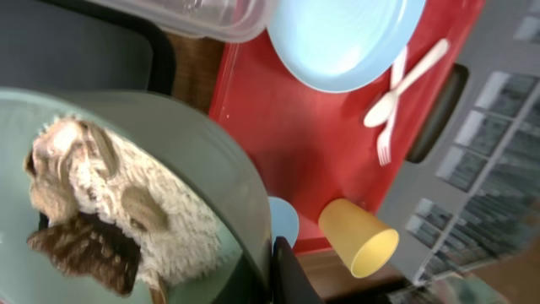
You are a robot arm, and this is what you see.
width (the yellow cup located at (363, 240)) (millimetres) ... 66
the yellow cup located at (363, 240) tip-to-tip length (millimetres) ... 101
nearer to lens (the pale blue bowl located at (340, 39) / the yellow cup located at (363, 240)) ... pale blue bowl
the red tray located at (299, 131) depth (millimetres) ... 299
